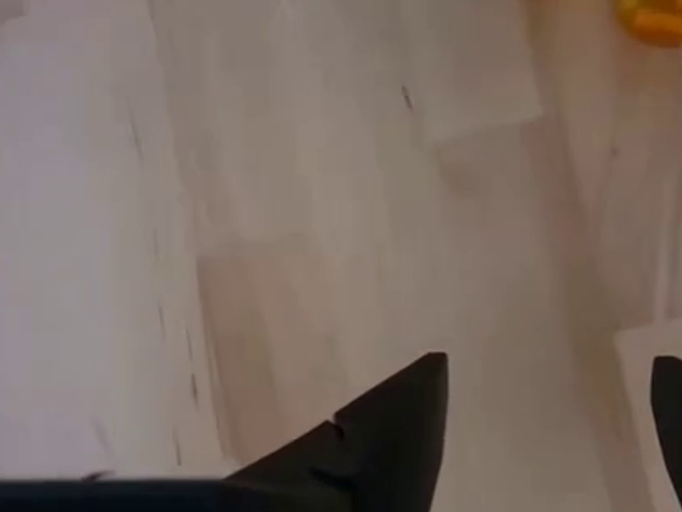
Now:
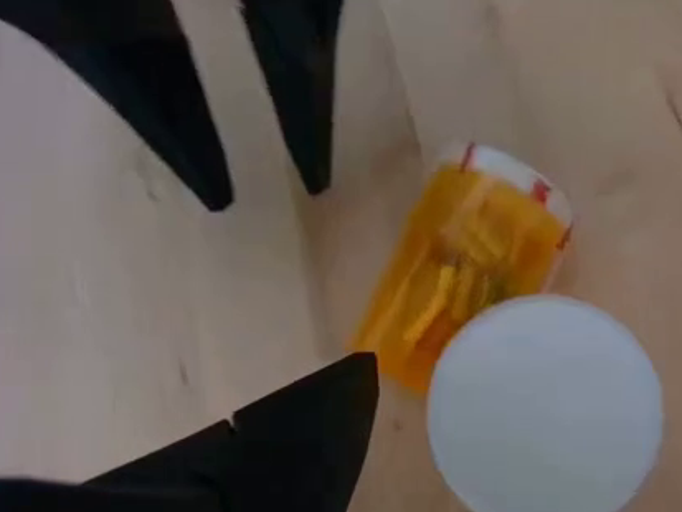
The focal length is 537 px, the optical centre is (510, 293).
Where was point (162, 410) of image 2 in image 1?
[388, 128]
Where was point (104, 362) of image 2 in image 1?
[324, 80]
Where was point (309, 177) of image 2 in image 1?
moved
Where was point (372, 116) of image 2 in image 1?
out of view
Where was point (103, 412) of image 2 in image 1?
[330, 126]
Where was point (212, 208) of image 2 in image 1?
out of view
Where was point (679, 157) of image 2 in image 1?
out of view
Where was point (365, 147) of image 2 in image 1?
out of view
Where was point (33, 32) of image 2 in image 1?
moved
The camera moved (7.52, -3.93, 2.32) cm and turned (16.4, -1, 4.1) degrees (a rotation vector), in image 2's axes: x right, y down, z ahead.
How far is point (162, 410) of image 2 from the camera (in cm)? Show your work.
Same point in image 1: (388, 128)
Lens distortion: small
Corrected for the turn = (388, 128) rotated by (-16.4, 1, -4.1) degrees = (397, 295)
Disparity in x = 397 - 162 = 235 px
Pixels from centre = 397 - 510 = -113 px
Depth = (focal length * move right - pixels from centre * move ahead) / disparity = (537 * 7.52 - (-113) * 2.32) / 235 = (4038.24 - (-262.16)) / 235 = 4300.4 / 235 = 18.3 cm
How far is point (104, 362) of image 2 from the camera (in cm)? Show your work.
Same point in image 1: (324, 80)
Lens distortion: small
Corrected for the turn = (324, 80) rotated by (-16.4, 1, -4.1) degrees = (337, 257)
Disparity in x = 337 - 104 = 233 px
Pixels from centre = 337 - 510 = -173 px
Depth = (focal length * move right - pixels from centre * move ahead) / disparity = (537 * 7.52 - (-173) * 2.32) / 233 = (4038.24 - (-401.36)) / 233 = 4439.6 / 233 = 19.1 cm
